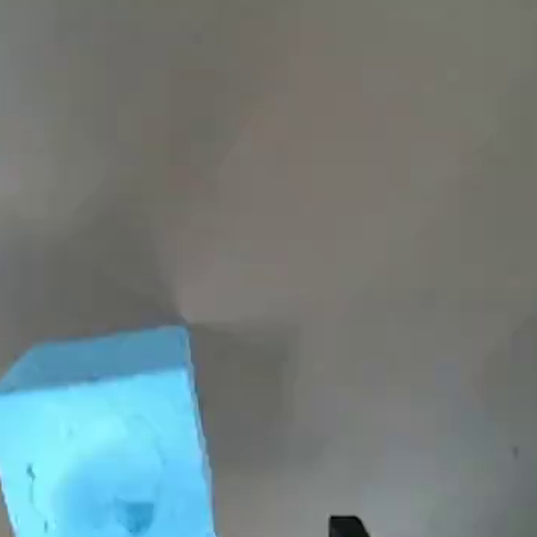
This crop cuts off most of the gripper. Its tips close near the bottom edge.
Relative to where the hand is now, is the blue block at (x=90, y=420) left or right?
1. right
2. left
2.
